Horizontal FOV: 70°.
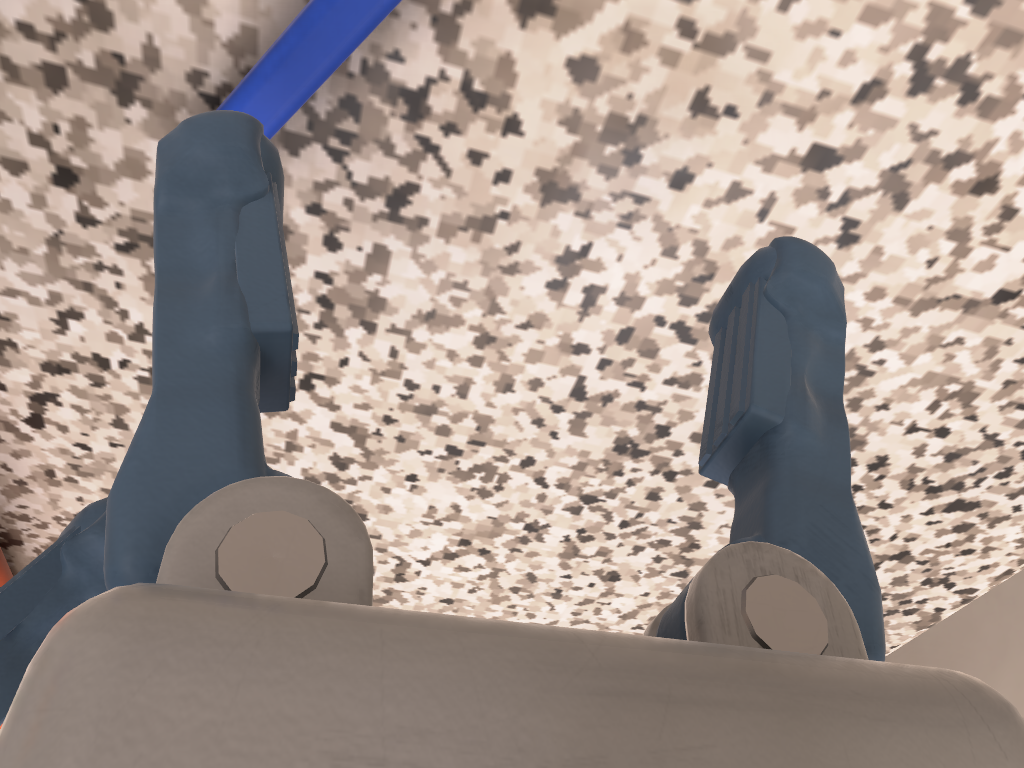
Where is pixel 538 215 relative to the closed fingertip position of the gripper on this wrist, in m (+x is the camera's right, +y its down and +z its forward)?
(0.005, -0.012, 0.041)

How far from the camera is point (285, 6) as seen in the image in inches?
5.18

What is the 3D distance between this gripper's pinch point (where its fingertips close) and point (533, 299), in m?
0.058

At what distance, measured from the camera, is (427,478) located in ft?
0.765

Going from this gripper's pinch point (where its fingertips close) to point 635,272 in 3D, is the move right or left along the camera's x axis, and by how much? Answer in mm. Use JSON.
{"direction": "right", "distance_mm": 28}

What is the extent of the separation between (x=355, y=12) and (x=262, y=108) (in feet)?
0.085

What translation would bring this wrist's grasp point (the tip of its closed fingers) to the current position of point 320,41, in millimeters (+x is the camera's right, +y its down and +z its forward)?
(-34, -34, 5)

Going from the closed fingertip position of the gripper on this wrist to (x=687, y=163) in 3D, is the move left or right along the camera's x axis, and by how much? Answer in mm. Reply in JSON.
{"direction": "right", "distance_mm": 35}

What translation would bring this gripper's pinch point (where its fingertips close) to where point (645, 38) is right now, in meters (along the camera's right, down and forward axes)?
(0.023, -0.038, 0.013)

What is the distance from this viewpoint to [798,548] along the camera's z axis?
83 millimetres

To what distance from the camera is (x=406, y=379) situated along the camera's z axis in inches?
7.89

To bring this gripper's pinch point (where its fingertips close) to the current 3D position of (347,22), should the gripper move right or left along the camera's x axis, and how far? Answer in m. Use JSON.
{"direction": "left", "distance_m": 0.028}

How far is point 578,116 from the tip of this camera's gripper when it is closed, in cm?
3.9

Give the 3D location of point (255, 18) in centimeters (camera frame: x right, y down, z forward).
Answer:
(-4.6, -6.6, 13.3)

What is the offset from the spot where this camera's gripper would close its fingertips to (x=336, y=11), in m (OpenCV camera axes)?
(-0.030, -0.037, 0.002)

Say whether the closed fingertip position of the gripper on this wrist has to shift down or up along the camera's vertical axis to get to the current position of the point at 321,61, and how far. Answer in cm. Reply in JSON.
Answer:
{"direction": "up", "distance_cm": 3.1}

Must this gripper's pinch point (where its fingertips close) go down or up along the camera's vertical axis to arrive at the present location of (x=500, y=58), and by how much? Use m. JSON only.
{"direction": "up", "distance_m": 0.036}

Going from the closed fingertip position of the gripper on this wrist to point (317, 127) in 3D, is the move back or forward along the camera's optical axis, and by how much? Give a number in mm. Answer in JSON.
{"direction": "forward", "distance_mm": 27}
